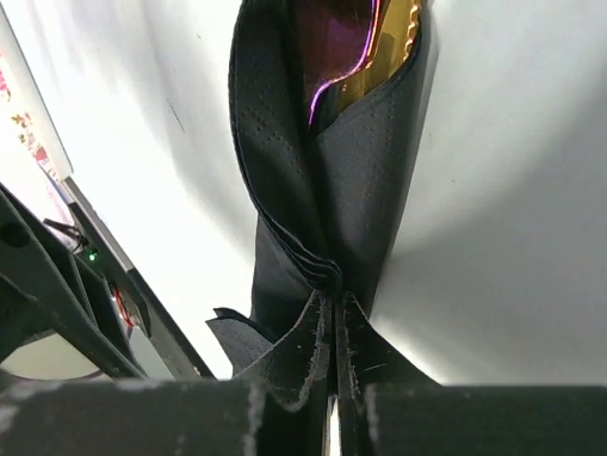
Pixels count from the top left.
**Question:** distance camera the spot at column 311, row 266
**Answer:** 14.5 cm.

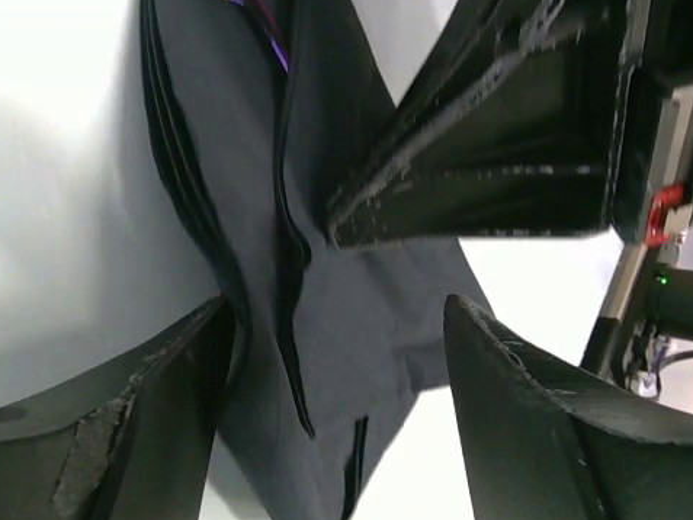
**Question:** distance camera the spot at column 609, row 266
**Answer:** 43.8 cm.

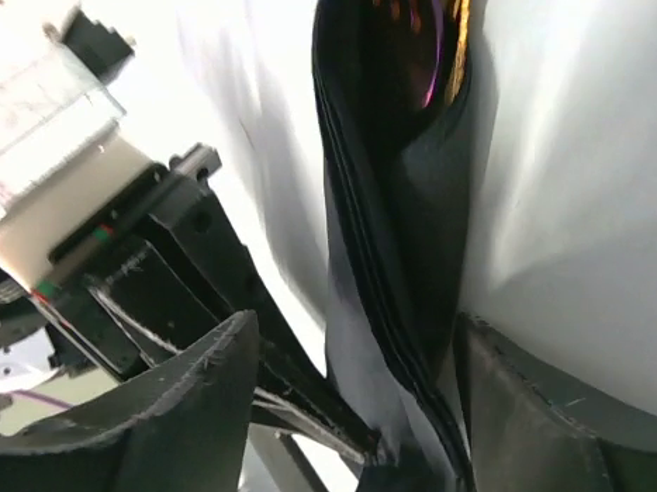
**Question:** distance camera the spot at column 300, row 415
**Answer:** 21.7 cm.

